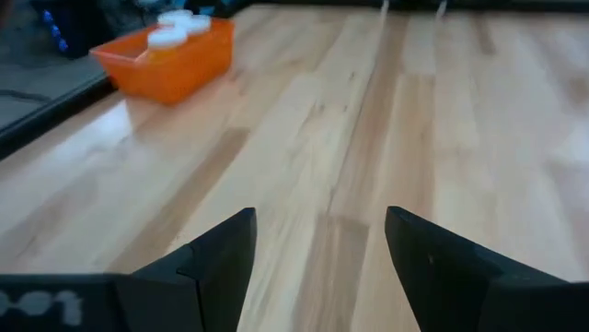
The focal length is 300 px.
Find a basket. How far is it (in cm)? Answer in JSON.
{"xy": [162, 78], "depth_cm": 32.9}
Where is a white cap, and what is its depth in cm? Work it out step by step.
Pixel: (168, 37)
Opposite edges: (147, 38), (186, 38)
Size in the image = 186 - 147 = 39 px
Actual size ≈ 4.2 cm
Distance = focal length × actual size / size in the image = 300 × 4.2 / 39 = 32.3 cm
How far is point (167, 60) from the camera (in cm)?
32.7
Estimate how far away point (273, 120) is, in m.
0.317
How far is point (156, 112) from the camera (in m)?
0.340
